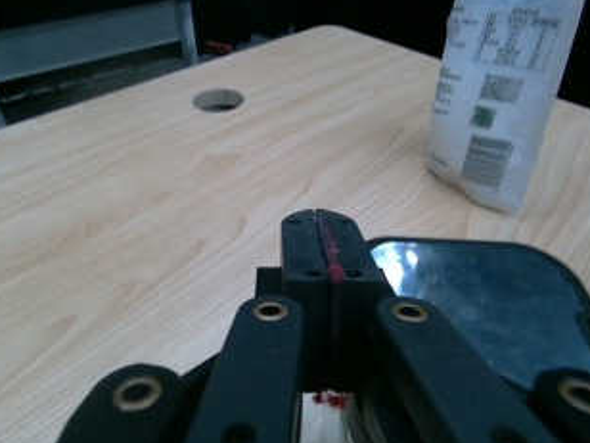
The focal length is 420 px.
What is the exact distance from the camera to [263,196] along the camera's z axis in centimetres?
29.6

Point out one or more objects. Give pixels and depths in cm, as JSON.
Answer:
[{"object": "tall carton", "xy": [504, 87], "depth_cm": 25.4}]

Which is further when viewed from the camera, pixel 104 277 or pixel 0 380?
pixel 104 277

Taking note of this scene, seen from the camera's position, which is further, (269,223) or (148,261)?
(269,223)

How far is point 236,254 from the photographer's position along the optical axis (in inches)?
10.00

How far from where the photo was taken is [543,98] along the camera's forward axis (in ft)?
0.810

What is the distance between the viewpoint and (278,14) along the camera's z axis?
4.620 ft

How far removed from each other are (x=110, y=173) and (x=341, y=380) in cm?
28.0

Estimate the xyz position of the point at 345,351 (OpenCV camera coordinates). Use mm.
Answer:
(10, 25, 81)

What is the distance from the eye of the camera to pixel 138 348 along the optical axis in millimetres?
204

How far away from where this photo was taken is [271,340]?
0.063 m

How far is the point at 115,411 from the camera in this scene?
0.167 ft

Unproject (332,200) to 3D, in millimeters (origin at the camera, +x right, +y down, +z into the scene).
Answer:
(26, -15, 294)

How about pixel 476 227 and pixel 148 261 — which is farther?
pixel 476 227

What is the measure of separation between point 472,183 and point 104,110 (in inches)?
12.72

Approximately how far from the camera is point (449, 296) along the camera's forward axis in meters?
0.105

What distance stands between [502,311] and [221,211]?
0.210 meters

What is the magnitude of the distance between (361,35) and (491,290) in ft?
1.676
